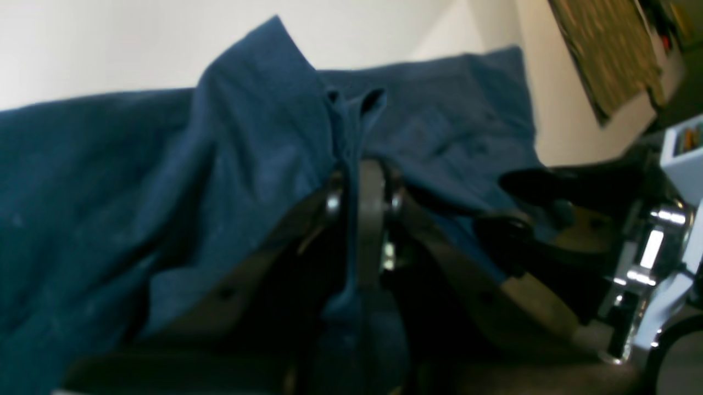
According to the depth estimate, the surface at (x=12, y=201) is ten centimetres from the camera.
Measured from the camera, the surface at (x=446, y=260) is seven centimetres away.
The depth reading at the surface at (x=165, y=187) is twelve centimetres.
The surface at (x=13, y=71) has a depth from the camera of twelve centimetres.
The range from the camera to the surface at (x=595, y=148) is forty-three centimetres.
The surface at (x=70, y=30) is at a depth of thirteen centimetres.
